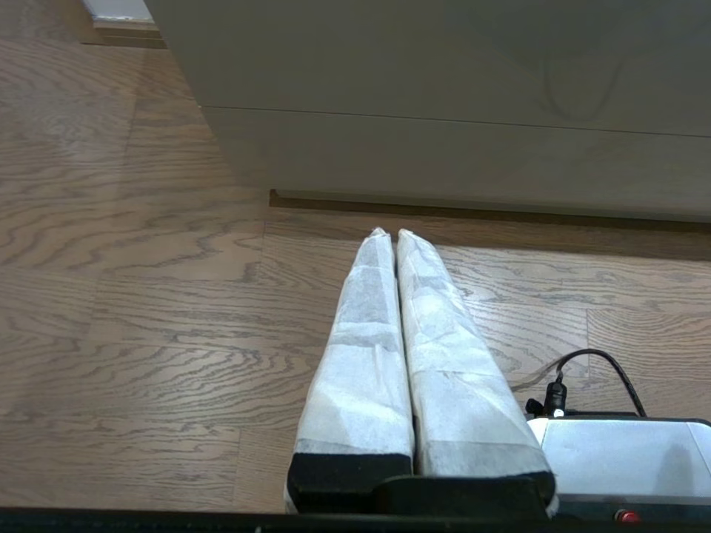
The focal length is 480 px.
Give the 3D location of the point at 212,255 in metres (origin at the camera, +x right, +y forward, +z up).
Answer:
(-0.274, 0.921, 0.022)

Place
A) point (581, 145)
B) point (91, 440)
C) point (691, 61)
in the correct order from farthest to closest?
point (91, 440)
point (581, 145)
point (691, 61)

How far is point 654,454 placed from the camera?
598 mm

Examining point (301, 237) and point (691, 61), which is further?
point (301, 237)

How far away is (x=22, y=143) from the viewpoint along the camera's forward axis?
0.981 meters

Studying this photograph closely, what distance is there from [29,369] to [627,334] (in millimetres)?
1101

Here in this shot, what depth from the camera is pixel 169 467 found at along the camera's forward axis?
821 millimetres

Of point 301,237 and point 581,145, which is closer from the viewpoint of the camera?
point 581,145

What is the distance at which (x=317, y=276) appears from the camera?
91.3 centimetres

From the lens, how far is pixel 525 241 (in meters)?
0.939

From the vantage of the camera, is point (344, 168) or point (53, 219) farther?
point (53, 219)

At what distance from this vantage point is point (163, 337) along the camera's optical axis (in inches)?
34.54

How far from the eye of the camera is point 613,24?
0.473 m

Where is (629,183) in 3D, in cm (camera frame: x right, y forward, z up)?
(43.8, 77.2, 13.2)

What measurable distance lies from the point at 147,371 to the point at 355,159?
1.742ft

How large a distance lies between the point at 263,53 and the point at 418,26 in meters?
0.179

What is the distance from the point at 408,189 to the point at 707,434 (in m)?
0.538

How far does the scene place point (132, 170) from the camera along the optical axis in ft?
3.177

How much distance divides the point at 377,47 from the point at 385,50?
1.0 cm

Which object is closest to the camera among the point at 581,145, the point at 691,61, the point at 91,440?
the point at 691,61

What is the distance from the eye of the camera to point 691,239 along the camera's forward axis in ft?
3.101

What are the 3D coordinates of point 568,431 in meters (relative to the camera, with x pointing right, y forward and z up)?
(0.269, 0.605, -0.208)

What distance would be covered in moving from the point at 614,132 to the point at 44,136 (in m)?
1.048
